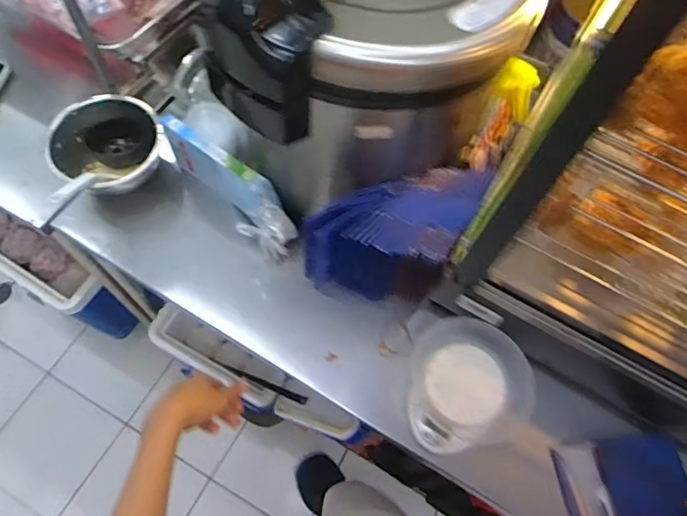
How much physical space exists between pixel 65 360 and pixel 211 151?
1211mm

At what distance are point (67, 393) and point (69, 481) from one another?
25.5 centimetres

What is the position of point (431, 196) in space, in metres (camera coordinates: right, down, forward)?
(0.113, -0.079, 0.630)

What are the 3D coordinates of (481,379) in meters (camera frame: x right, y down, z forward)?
(0.185, 0.164, 0.662)

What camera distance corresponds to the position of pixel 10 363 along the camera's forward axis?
1.547 metres

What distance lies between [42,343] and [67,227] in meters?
0.989

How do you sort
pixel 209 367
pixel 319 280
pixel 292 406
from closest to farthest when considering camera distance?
pixel 319 280
pixel 292 406
pixel 209 367

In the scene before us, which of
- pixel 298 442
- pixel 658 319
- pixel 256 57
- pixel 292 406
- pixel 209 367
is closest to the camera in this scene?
pixel 256 57

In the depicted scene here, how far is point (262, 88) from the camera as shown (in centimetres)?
48.3

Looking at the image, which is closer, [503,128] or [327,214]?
[327,214]

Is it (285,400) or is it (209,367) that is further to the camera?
(209,367)

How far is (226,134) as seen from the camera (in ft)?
2.672

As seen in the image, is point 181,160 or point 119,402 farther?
point 119,402

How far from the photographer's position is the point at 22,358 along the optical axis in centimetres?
155.2

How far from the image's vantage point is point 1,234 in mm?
1258

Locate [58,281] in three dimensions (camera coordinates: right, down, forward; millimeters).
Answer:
(-773, 64, 1339)

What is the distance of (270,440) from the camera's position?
1457 mm

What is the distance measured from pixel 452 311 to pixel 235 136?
44.2 cm

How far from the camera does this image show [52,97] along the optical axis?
46.13 inches

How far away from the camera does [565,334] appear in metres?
0.619

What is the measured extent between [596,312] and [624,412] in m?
0.151

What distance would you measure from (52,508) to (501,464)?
1.345 m

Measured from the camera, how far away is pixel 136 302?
1.104 m
